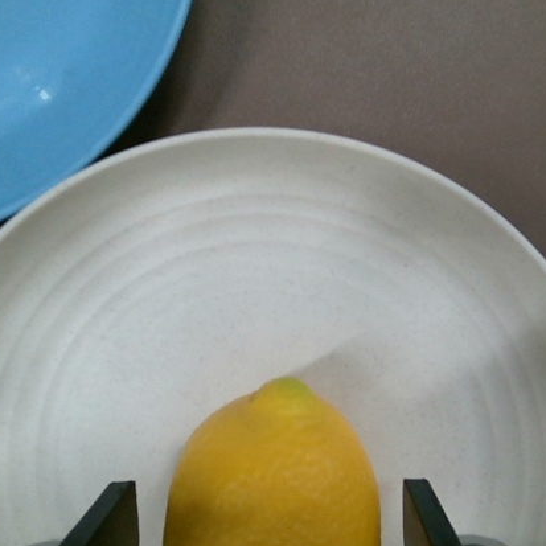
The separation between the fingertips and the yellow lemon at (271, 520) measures 1.6 inches.
